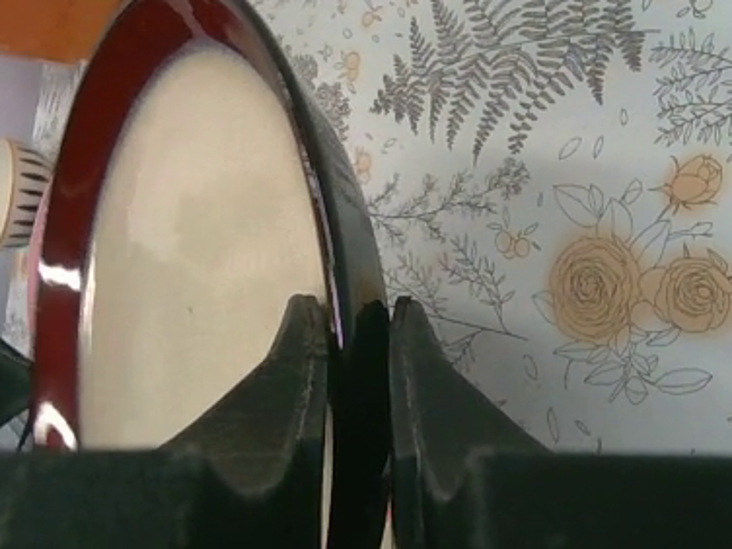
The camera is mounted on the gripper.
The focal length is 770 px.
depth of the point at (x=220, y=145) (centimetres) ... 20
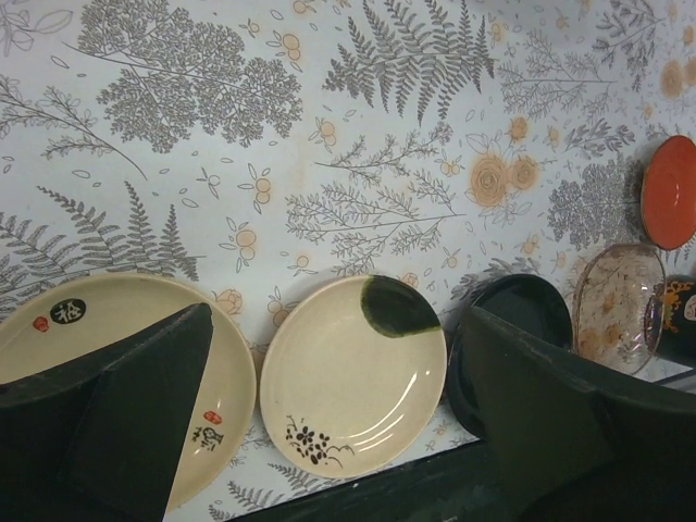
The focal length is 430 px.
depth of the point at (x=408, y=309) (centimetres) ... 32
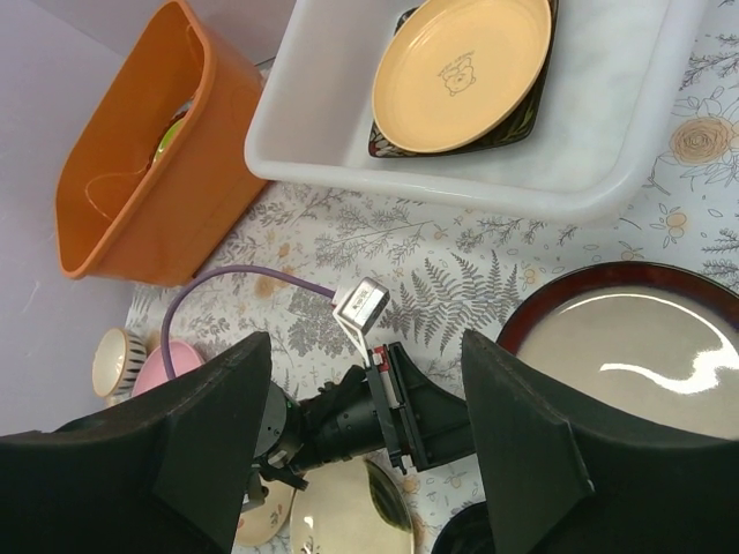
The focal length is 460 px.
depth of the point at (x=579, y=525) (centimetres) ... 7
